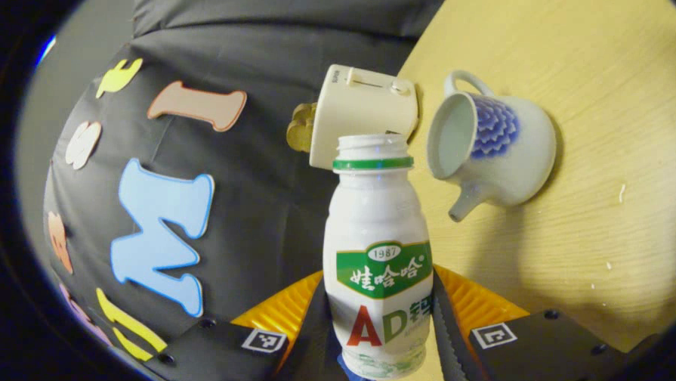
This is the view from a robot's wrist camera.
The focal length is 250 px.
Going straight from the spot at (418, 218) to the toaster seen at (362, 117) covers 27.8 centimeters.
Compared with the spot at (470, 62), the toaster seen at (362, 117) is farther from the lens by 11.6 centimeters.
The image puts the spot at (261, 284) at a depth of 48.1 centimeters.
